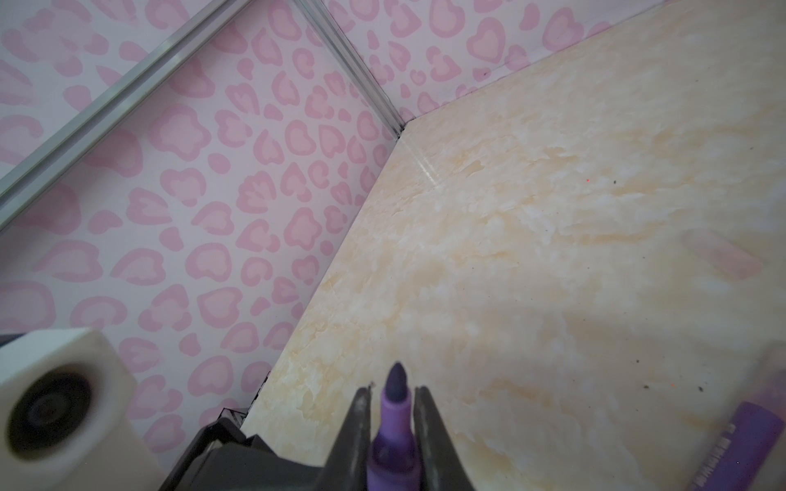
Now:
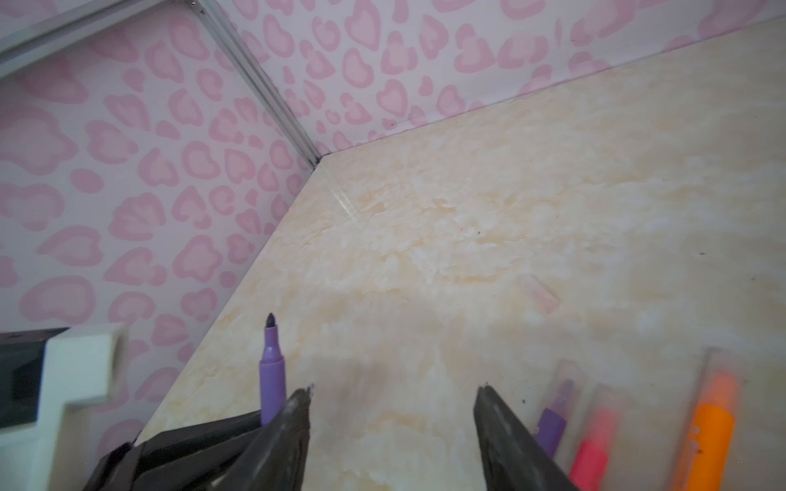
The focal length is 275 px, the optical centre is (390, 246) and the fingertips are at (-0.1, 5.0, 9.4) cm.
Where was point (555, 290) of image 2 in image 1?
[753, 248]
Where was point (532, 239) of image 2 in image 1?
[706, 182]
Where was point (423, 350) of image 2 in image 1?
[542, 319]
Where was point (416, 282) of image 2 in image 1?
[528, 244]
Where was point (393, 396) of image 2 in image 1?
[507, 365]
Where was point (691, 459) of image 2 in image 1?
out of view
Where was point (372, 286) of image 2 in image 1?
[473, 250]
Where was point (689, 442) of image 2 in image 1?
out of view
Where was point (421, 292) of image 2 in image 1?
[536, 255]
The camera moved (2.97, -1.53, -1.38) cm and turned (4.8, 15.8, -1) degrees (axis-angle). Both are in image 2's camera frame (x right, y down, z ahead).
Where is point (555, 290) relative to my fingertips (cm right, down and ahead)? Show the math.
Match in image 1: (753, 248)
Lens distortion: small
With the camera's turn undone = (753, 248) rotated by (-4.8, -15.8, 1) degrees = (598, 272)
Disparity in x = 598 - 555 = 43 px
Pixels from centre = 598 - 390 = 208 px
Depth = (focal length * move right - pixels from centre * move ahead) / disparity = (275 * 2.97 - 208 * (-1.38)) / 43 = (816.75 - (-287.04)) / 43 = 1103.79 / 43 = 25.7 cm
Right of the camera ≈ 15.4 cm
Down from the camera ≈ 3.8 cm
From the fingertips = (right, down, depth) - fingertips = (15.4, 3.8, 25.7) - (-0.1, 5.0, 9.4) = (15.5, -1.2, 16.3) cm
Would the fingertips close on that exact spot? no
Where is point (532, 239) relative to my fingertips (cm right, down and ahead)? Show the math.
Match in image 1: (706, 182)
Lens distortion: small
With the camera's turn undone = (706, 182) rotated by (-4.8, -15.8, 1) degrees = (568, 221)
Disparity in x = 568 - 532 = 36 px
Pixels from centre = 568 - 390 = 178 px
Depth = (focal length * move right - pixels from centre * move ahead) / disparity = (275 * 2.97 - 178 * (-1.38)) / 36 = (816.75 - (-245.64)) / 36 = 1062.39 / 36 = 29.5 cm
Right of the camera = (x - centre x) * depth / focal length = (532 - 390) * 29.5 / 275 = 15.2 cm
Down from the camera = (y - centre y) * depth / focal length = (239 - 246) * 29.5 / 275 = -0.8 cm
From the fingertips = (right, down, depth) - fingertips = (15.2, -0.8, 29.5) - (-0.1, 5.0, 9.4) = (15.3, -5.8, 20.1) cm
Would the fingertips close on that exact spot? no
